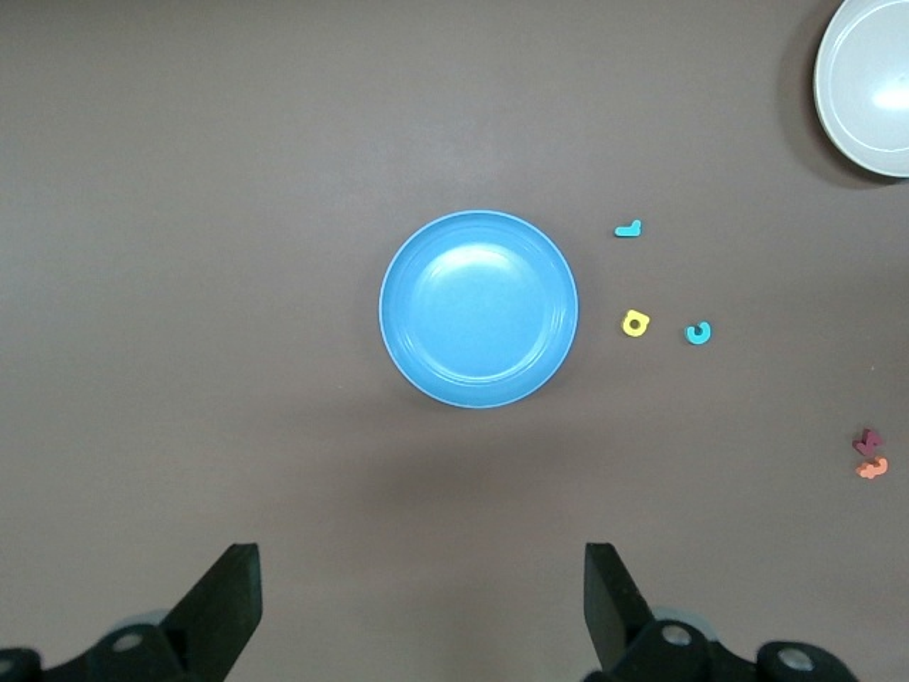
* **in-plane offset from the tool axis to the blue plate at x=477, y=299 (centimeters; use signs: + is right and down):** 2.9, -7.6
* **the blue plate at x=477, y=299 distance along gripper axis (centimeters):** 40.7
